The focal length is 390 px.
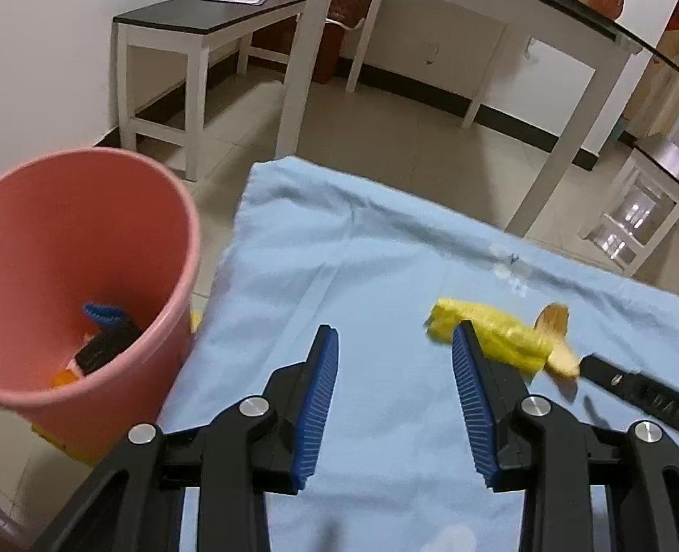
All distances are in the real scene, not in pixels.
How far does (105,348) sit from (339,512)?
0.262 metres

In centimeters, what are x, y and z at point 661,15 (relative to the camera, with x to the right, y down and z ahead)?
(155.6, -126.3, 106.2)

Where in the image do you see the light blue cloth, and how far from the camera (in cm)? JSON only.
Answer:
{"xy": [367, 260], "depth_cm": 29.7}

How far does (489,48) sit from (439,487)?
1.889 meters

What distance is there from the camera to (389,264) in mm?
300

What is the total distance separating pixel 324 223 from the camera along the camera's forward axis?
0.308 m

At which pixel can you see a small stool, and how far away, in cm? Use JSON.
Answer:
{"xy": [663, 172], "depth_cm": 92.9}

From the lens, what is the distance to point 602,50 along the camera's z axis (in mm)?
510

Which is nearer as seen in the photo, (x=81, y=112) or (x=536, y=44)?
(x=81, y=112)

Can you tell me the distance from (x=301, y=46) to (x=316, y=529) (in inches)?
30.13

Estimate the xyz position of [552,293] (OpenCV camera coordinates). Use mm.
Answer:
(194, 20, 317)

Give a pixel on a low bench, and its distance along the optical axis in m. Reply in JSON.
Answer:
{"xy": [192, 15], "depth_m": 0.781}

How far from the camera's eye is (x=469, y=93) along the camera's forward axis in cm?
169.3

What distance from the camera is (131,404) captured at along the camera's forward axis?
191mm

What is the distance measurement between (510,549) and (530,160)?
1866 mm

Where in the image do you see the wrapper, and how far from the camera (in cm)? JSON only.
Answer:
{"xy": [493, 326], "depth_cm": 25.4}

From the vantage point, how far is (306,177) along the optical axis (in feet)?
1.067

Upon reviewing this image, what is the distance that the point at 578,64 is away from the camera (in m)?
1.423

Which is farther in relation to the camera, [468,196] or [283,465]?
[468,196]

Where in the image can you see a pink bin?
[17,211]

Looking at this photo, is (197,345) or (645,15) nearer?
(197,345)

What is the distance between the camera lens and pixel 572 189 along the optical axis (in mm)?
1577
